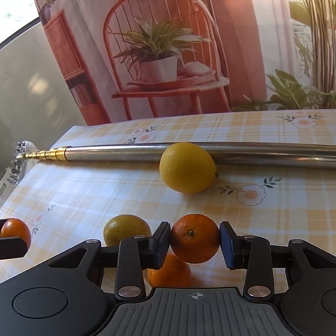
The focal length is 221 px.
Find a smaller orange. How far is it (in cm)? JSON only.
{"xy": [194, 239], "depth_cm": 12.4}
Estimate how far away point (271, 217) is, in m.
0.20
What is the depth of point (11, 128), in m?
0.96
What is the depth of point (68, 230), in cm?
25.4
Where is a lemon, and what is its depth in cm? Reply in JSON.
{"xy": [188, 167], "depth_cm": 22.1}
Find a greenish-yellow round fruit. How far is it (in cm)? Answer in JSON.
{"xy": [126, 229], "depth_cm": 18.1}
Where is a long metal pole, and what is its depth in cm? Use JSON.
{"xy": [294, 154], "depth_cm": 22.2}
